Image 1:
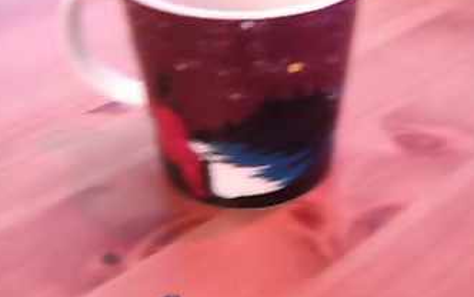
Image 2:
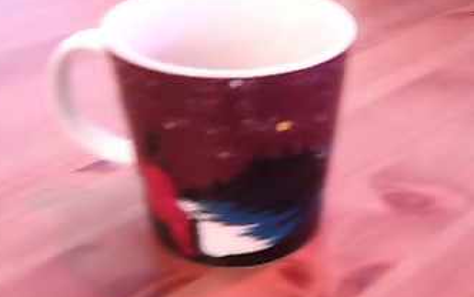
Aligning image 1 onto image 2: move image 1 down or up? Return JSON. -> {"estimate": "down"}
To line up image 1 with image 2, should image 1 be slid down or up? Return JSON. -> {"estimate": "down"}
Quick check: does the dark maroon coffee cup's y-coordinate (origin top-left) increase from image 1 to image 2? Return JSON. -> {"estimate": "yes"}
